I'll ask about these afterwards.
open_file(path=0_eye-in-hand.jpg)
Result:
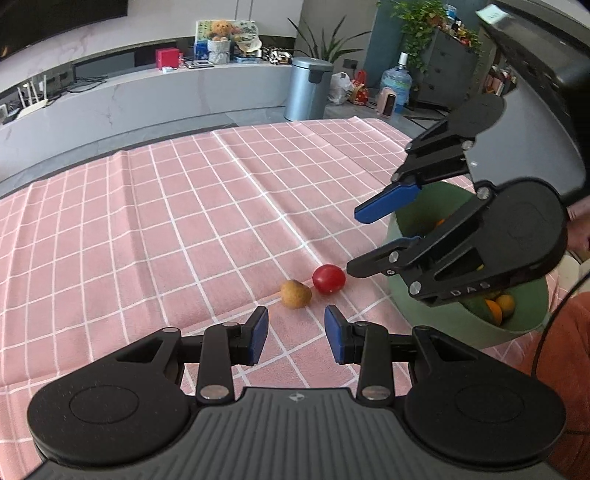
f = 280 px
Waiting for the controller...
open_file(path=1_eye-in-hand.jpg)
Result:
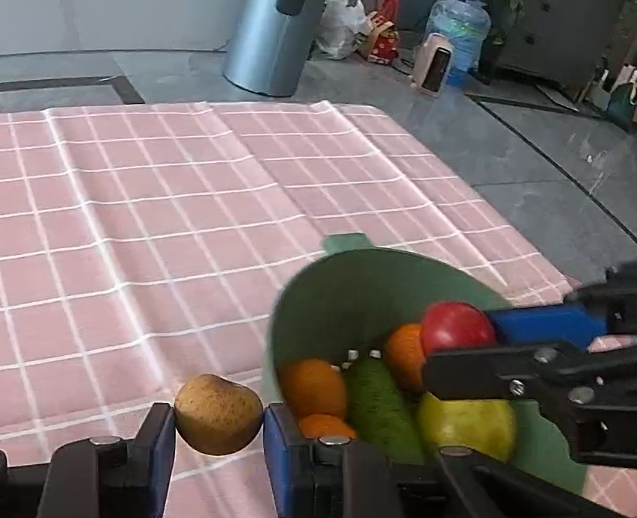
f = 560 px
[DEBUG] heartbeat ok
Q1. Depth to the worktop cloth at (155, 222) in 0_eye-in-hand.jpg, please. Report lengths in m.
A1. 0.28 metres

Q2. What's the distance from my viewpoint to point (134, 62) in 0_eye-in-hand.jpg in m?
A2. 1.17 metres

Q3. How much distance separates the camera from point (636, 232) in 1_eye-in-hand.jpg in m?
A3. 1.96 metres

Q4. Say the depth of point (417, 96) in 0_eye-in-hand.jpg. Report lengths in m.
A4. 2.23 metres

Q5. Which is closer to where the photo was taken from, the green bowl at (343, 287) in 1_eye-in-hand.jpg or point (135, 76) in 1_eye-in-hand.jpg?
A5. The green bowl at (343, 287) in 1_eye-in-hand.jpg

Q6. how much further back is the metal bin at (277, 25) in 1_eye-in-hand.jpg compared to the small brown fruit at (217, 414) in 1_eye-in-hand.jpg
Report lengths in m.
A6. 1.35 metres

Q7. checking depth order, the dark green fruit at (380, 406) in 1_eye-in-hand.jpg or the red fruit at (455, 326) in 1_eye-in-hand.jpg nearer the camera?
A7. The red fruit

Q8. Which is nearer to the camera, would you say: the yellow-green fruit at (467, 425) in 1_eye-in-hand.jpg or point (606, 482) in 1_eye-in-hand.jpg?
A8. The yellow-green fruit at (467, 425) in 1_eye-in-hand.jpg

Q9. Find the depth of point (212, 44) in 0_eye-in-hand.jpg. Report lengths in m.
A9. 1.26 metres

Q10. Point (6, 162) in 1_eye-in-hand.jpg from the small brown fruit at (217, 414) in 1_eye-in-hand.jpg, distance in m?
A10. 0.36 metres

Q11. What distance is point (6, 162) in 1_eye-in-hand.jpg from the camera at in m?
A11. 0.41 metres

